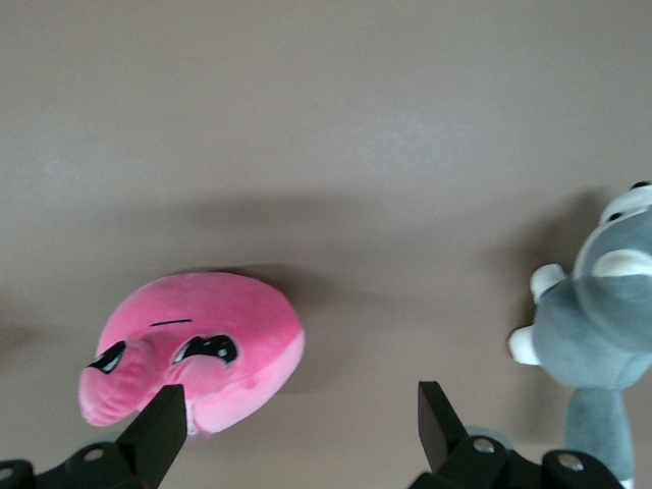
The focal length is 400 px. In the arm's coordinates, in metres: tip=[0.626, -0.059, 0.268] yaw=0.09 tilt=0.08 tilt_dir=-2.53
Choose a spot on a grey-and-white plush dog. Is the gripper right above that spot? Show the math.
Grey-and-white plush dog: at (589, 335)
Going straight down, the gripper lands at: (334, 261)
Error right in the image ≈ 0.226 m
Error up in the image ≈ -0.047 m
Image right, in the arm's axes = (cos(yaw), sin(yaw)) = (cos(0.09), sin(0.09)) = (0.996, 0.090)
Image up, in the arm's axes = (-sin(yaw), cos(yaw)) = (-0.090, 0.996)
Move = error right × image right + error up × image up = 0.226 × (0.996, 0.090) + (-0.047) × (-0.090, 0.996) = (0.229, -0.026) m
Goal = tip + move = (0.626, -0.059) + (0.229, -0.026) = (0.855, -0.085) m
Length of the move = √(0.229² + (-0.026)²) = 0.230 m
Lined up (within 0.02 m)? 0.230 ≥ 0.02, so no
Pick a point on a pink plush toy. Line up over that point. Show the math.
Pink plush toy: at (218, 333)
Going straight down, the gripper lands at: (334, 261)
Error right in the image ≈ -0.081 m
Error up in the image ≈ -0.026 m
Image right, in the arm's axes = (cos(yaw), sin(yaw)) = (cos(0.09), sin(0.09)) = (0.996, 0.090)
Image up, in the arm's axes = (-sin(yaw), cos(yaw)) = (-0.090, 0.996)
Move = error right × image right + error up × image up = -0.081 × (0.996, 0.090) + (-0.026) × (-0.090, 0.996) = (-0.078, -0.033) m
Goal = tip + move = (0.626, -0.059) + (-0.078, -0.033) = (0.548, -0.092) m
Length of the move = √((-0.078)² + (-0.033)²) = 0.085 m
Already lined up (within 0.02 m)? 0.085 ≥ 0.02, so no
